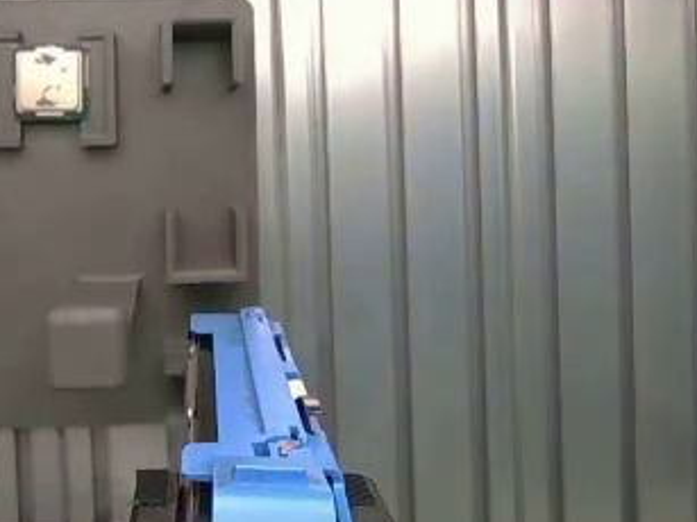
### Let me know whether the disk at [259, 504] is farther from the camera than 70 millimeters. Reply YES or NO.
YES.

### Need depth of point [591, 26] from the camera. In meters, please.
0.485 meters.

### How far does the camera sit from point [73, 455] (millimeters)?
459 millimeters.

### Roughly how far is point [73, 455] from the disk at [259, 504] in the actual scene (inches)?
14.2 inches.

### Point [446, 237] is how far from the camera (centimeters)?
48.3 centimeters.

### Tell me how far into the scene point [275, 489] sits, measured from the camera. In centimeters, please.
13.6 centimeters.

